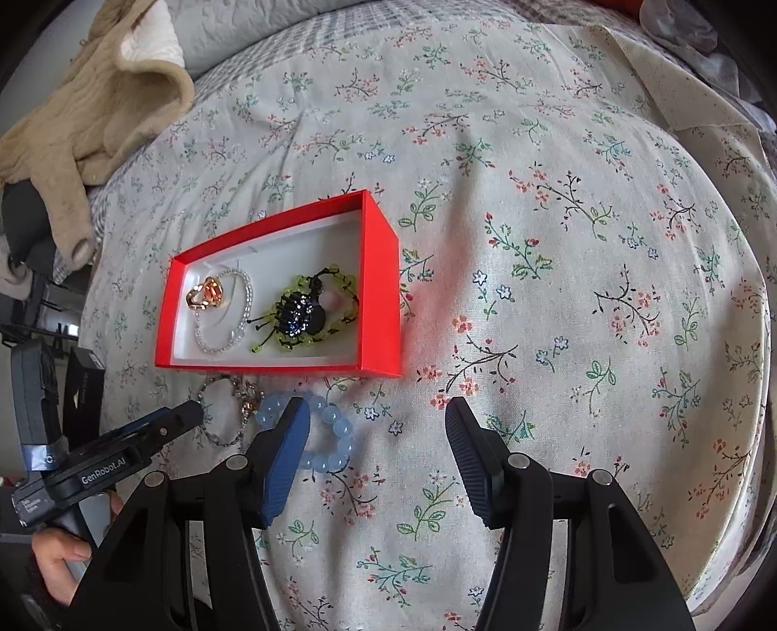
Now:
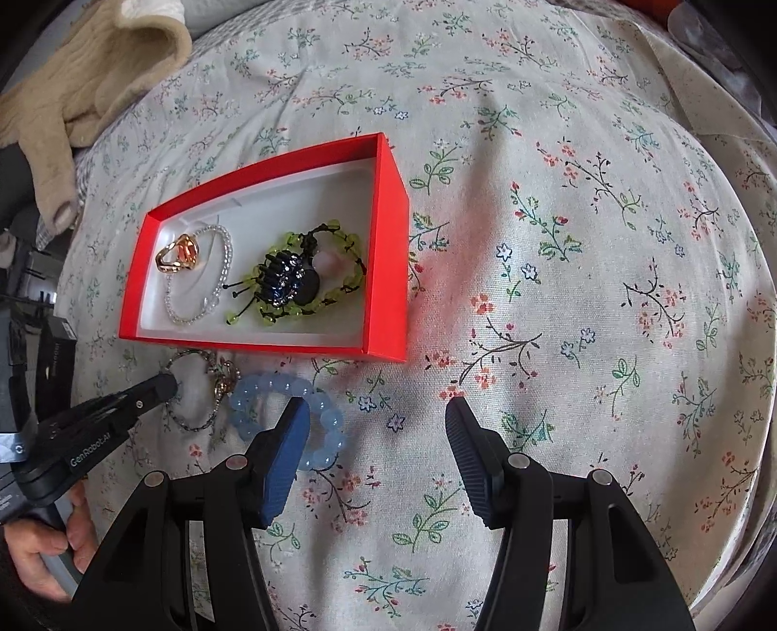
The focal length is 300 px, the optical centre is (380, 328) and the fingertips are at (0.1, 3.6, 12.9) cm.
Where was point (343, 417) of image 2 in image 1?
[352, 425]
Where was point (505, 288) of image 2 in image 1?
[482, 308]
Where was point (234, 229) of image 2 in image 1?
[252, 273]
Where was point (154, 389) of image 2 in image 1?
[178, 415]
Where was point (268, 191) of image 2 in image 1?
[278, 240]
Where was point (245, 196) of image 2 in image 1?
[259, 244]
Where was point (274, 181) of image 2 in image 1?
[282, 231]
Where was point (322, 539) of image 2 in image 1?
[337, 532]
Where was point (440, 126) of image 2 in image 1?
[423, 166]
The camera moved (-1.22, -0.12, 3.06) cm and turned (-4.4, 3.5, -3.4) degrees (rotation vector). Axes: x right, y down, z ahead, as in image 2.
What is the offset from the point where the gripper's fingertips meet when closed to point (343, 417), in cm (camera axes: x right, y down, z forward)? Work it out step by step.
Match in image 1: (352, 425)
Lens distortion: too large to triangulate
Estimated depth ~ 15.2 cm
Right of the camera = (x - centre x) * depth / focal length = (343 - 380) * 15.2 / 300 = -1.9 cm
Down from the camera = (y - centre y) * depth / focal length = (417 - 328) * 15.2 / 300 = 4.5 cm
Offset = (right, down, depth) - fingertips = (-1.9, 4.5, 15.2) - (0.1, 3.6, 12.9) = (-2.0, 0.9, 2.3) cm
If I closed now, would that point be between the fingertips? no
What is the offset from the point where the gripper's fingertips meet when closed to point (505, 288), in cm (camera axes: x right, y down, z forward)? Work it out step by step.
Match in image 1: (482, 308)
Lens distortion: too large to triangulate
Estimated depth ~ 14.2 cm
Right of the camera ~ 6.4 cm
Down from the camera ~ -2.1 cm
Offset = (right, down, depth) - fingertips = (6.4, -2.1, 14.2) - (0.1, 3.6, 12.9) = (6.3, -5.7, 1.3) cm
If I closed now, would that point be between the fingertips? no
